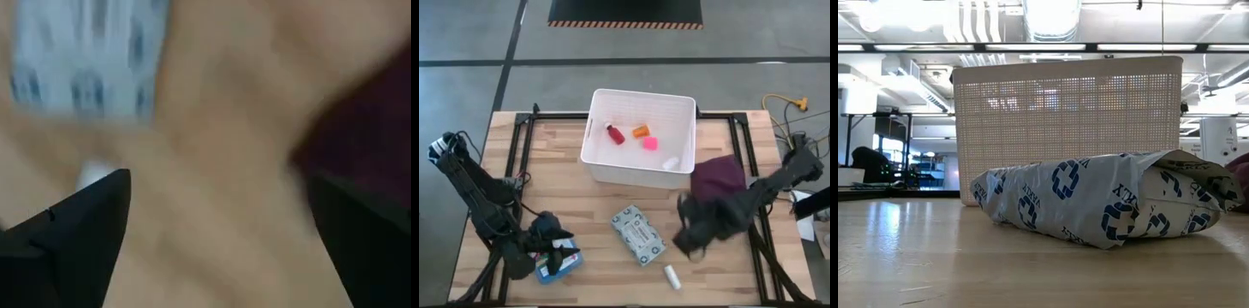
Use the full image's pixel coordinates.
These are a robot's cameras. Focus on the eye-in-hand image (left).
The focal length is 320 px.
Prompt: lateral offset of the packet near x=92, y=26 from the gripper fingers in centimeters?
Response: left by 8.8 centimetres

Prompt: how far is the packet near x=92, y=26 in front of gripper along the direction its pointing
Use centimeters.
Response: 14.3 centimetres

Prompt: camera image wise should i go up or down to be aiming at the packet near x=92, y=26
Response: up

